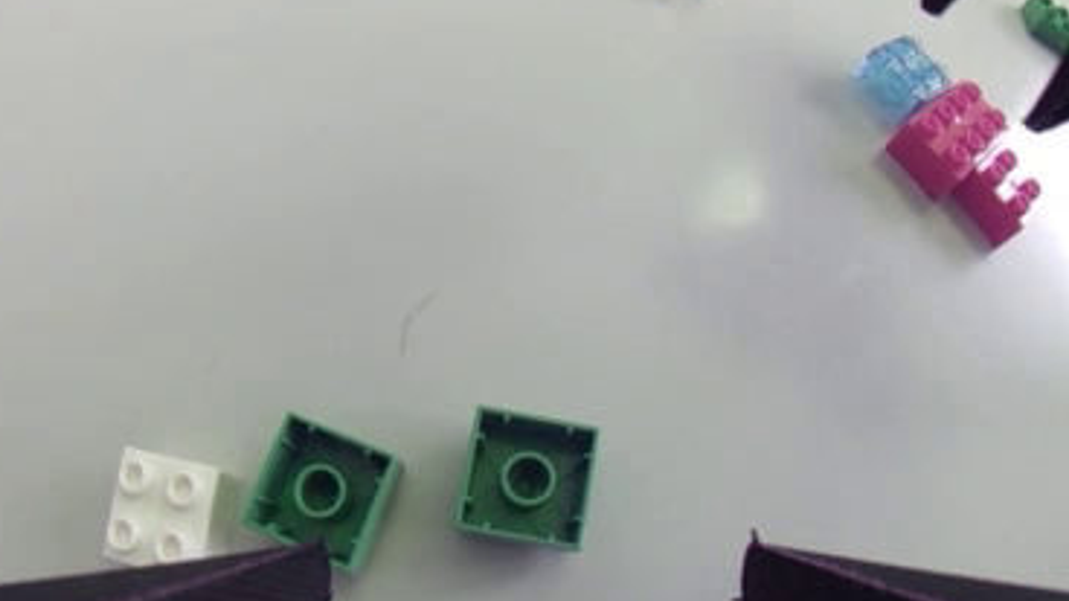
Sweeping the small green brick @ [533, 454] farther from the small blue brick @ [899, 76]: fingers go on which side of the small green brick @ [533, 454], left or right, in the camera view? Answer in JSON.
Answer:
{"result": "right"}
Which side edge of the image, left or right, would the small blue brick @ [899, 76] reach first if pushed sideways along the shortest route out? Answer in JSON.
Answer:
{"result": "right"}
